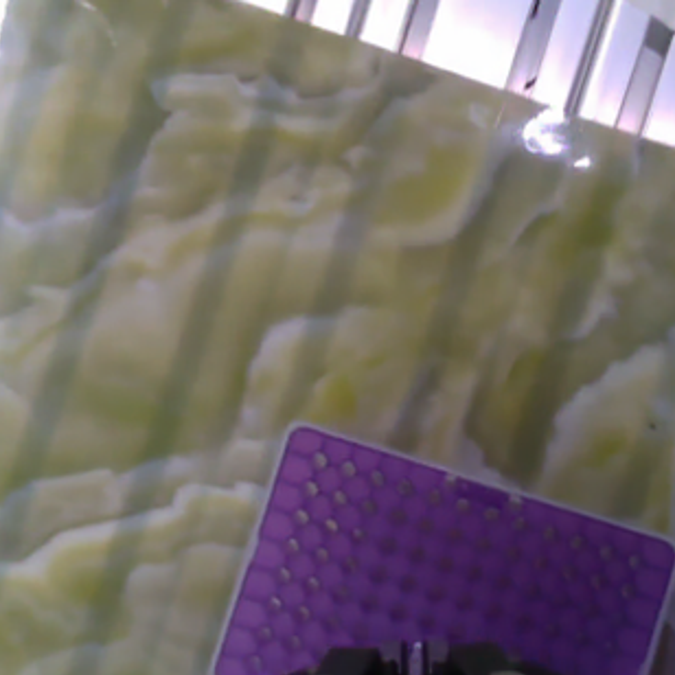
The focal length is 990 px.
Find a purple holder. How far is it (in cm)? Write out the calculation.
Position in the image: (404, 555)
Endpoints: (250, 551), (646, 672)
Span in the image = √((646 − 250)² + (672 − 551)²) = 414 px
Physical span ≈ 12.2 cm
Distance = focal length × physical span ÷ span in the image = 990 × 12.2 ÷ 414 = 29.2 cm
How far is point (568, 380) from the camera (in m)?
0.336
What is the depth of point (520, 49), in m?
0.339
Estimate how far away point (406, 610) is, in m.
0.293
